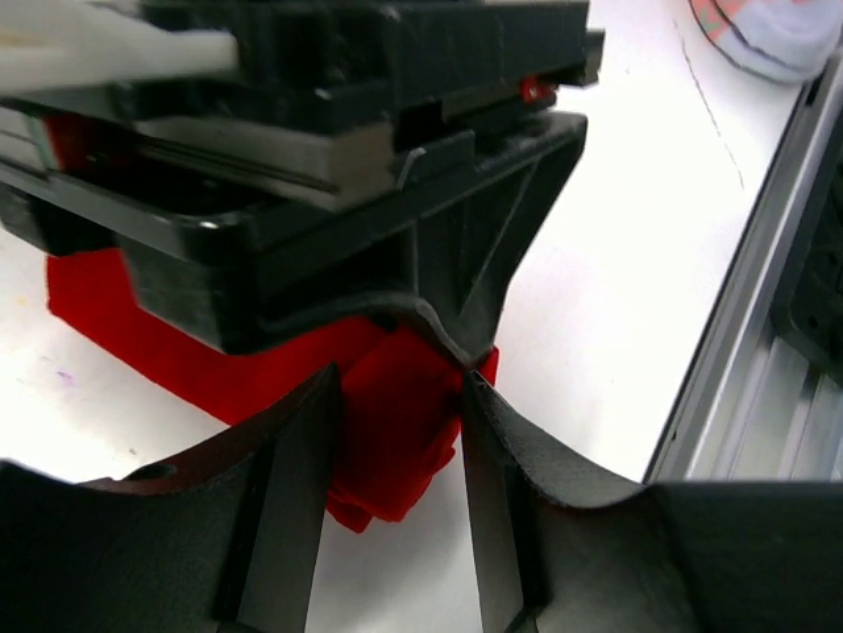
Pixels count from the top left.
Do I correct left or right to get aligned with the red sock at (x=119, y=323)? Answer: left
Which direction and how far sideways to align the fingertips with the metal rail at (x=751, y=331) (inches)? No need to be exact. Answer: right 6 in
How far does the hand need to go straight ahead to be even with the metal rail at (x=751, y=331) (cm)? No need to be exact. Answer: 7 cm
